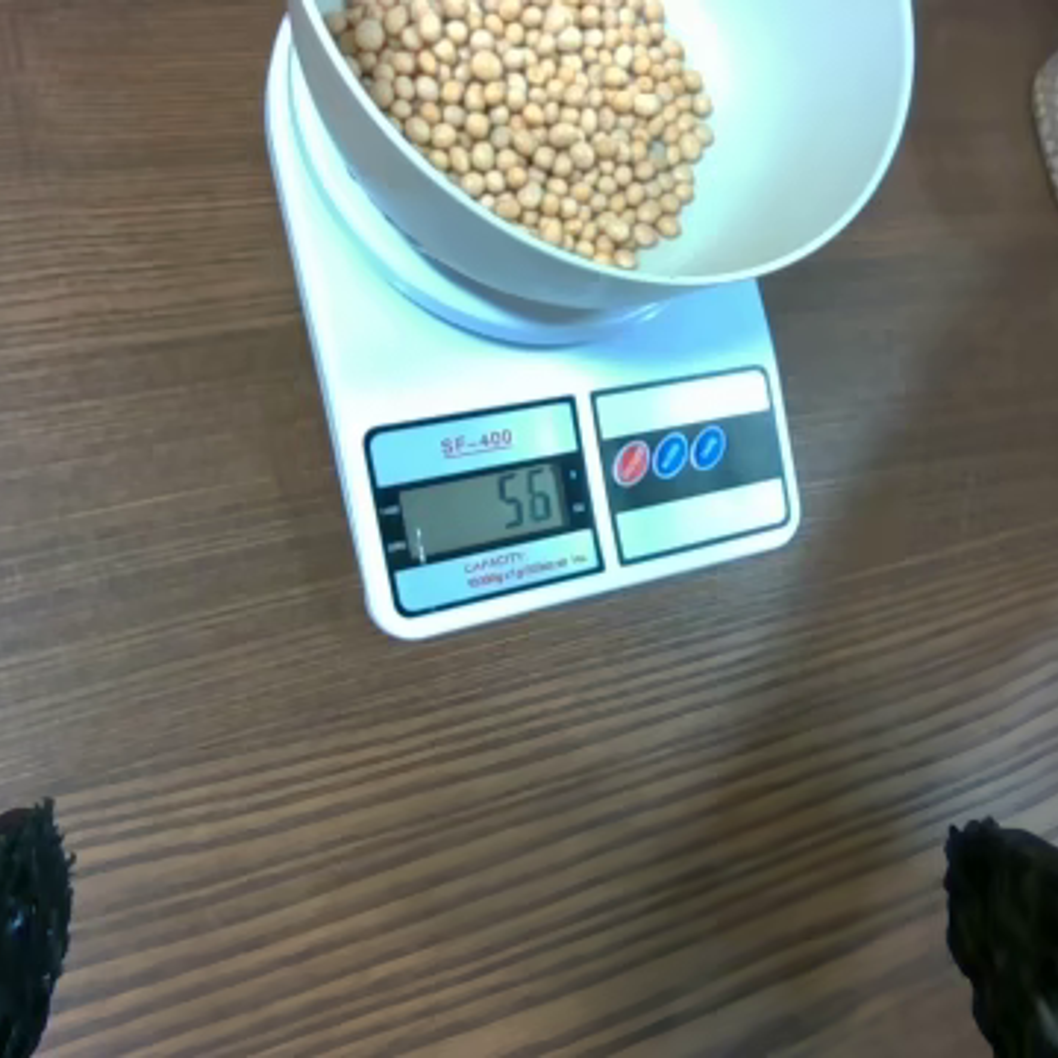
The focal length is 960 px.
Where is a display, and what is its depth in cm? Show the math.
Position in the image: (486, 509)
Edge pixels: (406, 529), (563, 490)
Size in pixels = √((563 − 406)² + (529 − 490)²) = 162 px
True size ≈ 5.0 cm
Depth = focal length × true size ÷ size in pixels = 960 × 5.0 ÷ 162 = 29.6 cm
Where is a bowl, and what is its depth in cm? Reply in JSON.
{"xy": [806, 60], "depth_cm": 27.8}
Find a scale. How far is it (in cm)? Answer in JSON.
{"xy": [565, 439], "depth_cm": 29.3}
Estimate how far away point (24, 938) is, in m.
0.09
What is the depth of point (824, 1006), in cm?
32.4
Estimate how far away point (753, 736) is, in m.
0.33
